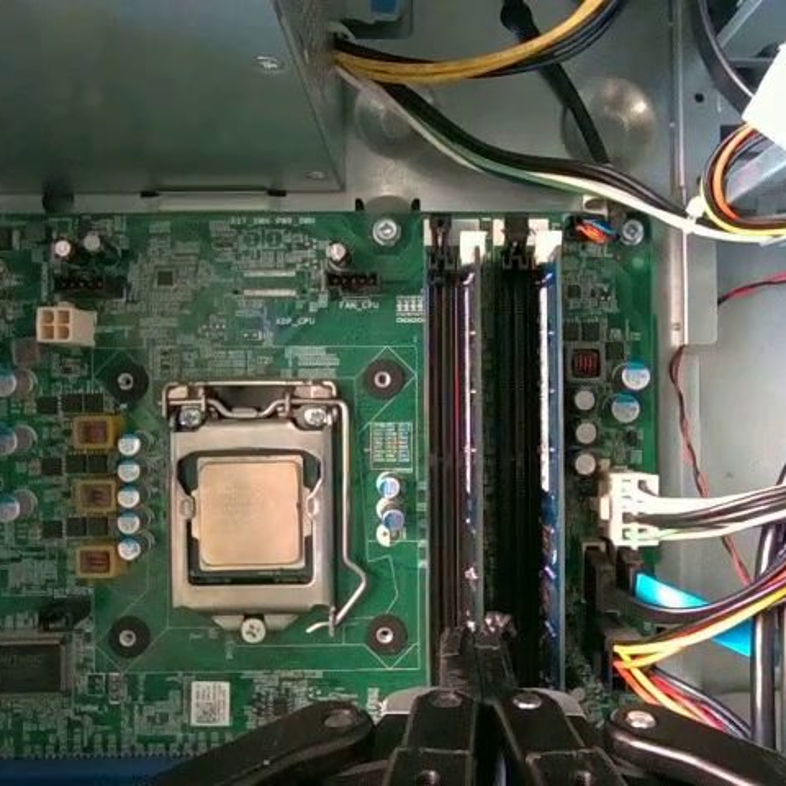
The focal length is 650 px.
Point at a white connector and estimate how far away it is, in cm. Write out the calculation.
Location: (61, 323)
Opposite edges: (64, 344), (67, 304)
Size in pixels = √((67 − 64)² + (344 − 304)²) = 40 px
Actual size ≈ 1.2 cm
Distance = focal length × actual size ÷ size in pixels = 650 × 1.2 ÷ 40 = 19.5 cm
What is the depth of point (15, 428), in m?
0.186
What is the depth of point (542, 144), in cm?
20.4
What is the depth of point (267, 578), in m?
0.186
